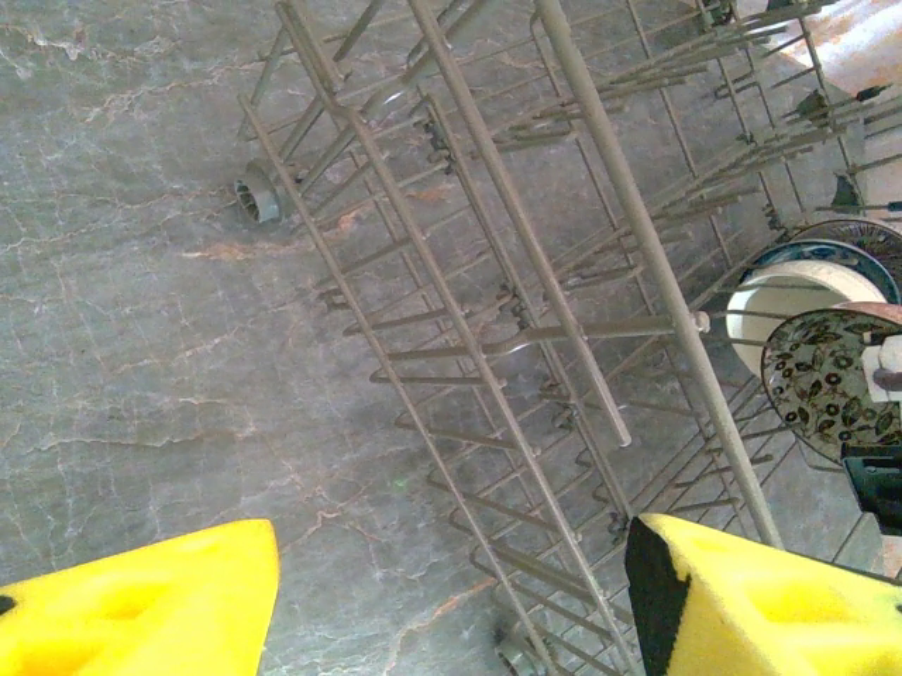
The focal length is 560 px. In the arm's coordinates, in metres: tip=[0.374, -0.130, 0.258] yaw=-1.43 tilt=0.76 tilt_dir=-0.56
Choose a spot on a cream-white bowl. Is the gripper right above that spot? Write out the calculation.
Cream-white bowl: pixel (822, 282)
Spot straight below the gripper: (221, 444)
Offset right in the picture ≈ 0.372 m
Offset up in the picture ≈ 0.102 m
Picture right, in the arm's axes = (cos(yaw), sin(yaw)) = (cos(-1.43), sin(-1.43)) = (0.140, -0.990)
Picture up, in the arm's axes = (-sin(yaw), cos(yaw)) = (0.990, 0.140)
Move = offset right * picture right + offset up * picture up = 0.372 * (0.140, -0.990) + 0.102 * (0.990, 0.140) = (0.153, -0.354) m
Target = tip + move = (0.374, -0.130) + (0.153, -0.354) = (0.527, -0.484) m
Length of the move = sqrt(0.153^2 + (-0.354)^2) = 0.386 m
Lined up (within 0.02 m)? 0.386 >= 0.02, so no
